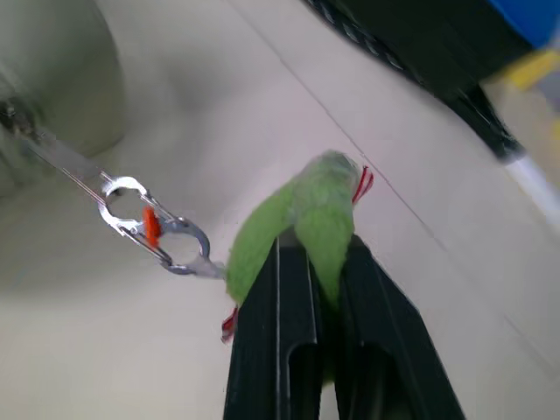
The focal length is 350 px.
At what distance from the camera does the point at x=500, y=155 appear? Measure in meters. About 0.412 meters.
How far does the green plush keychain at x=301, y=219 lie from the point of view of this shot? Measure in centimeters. Roughly 7.7 centimeters from the viewpoint.
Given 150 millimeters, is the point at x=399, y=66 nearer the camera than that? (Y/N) N
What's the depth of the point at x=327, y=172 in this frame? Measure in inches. Looks like 3.1 inches.
